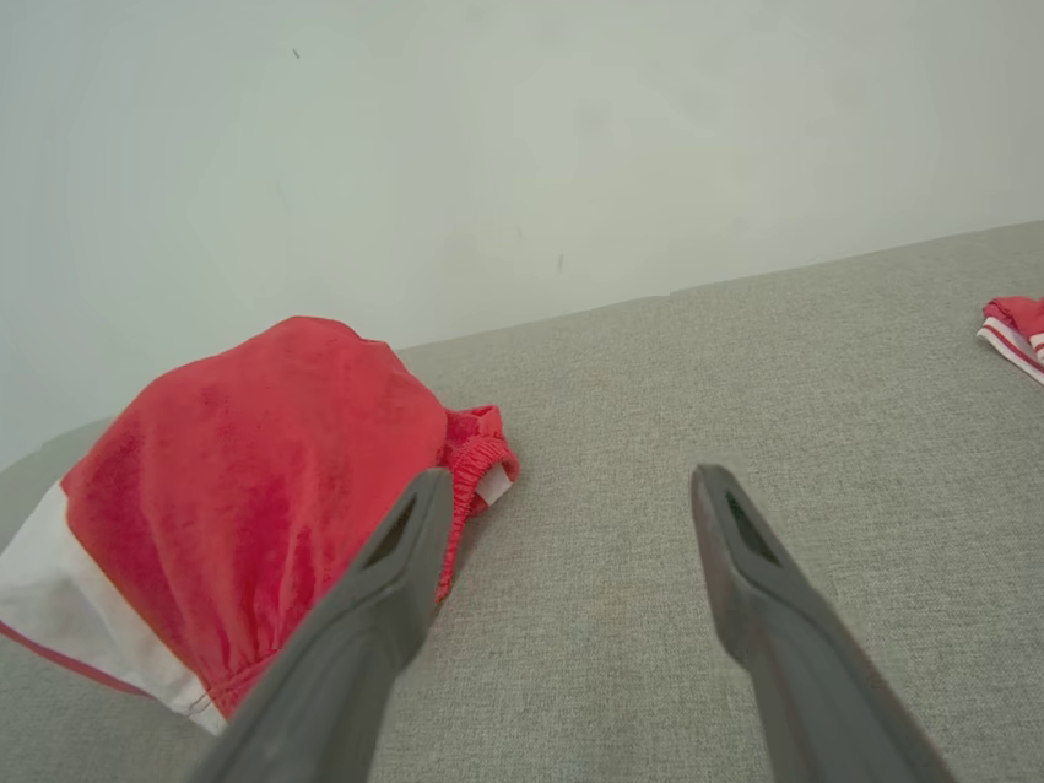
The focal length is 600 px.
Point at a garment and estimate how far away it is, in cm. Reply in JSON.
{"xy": [195, 532], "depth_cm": 20.4}
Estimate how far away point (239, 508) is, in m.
0.211
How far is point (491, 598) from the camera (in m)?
0.243
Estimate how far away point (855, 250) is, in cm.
57.5
